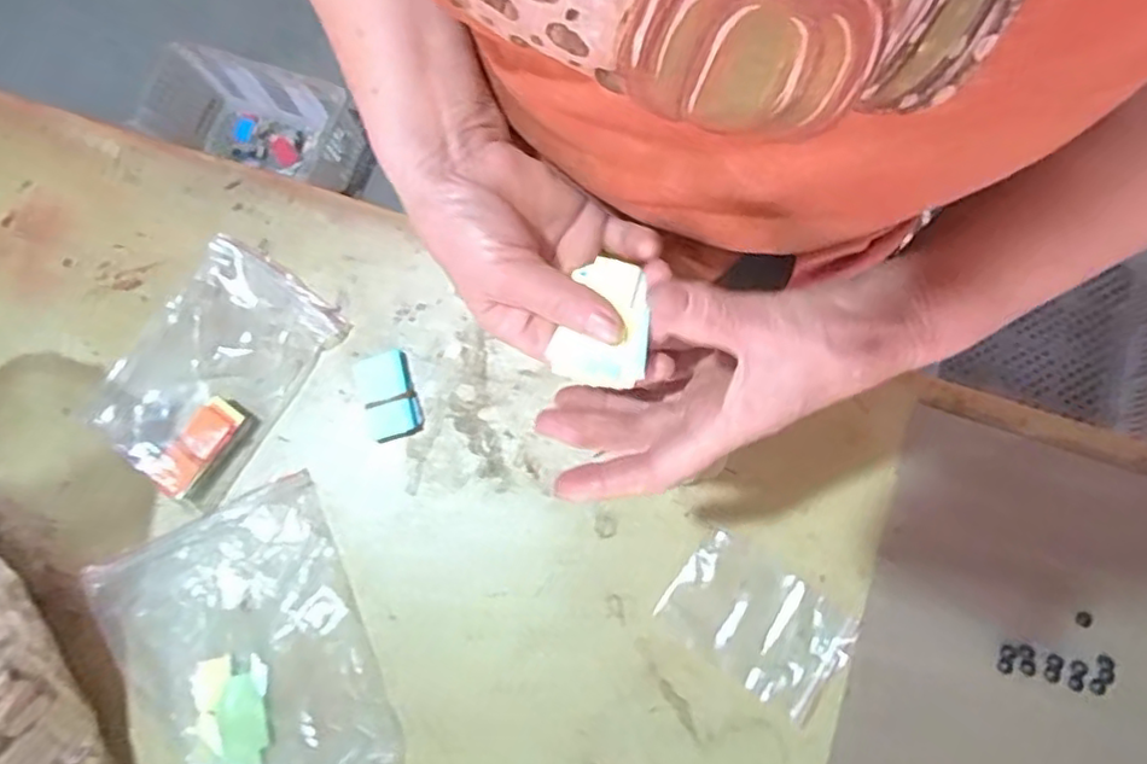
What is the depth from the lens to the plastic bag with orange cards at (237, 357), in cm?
54.3
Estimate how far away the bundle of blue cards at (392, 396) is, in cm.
54.0
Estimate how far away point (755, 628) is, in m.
0.499
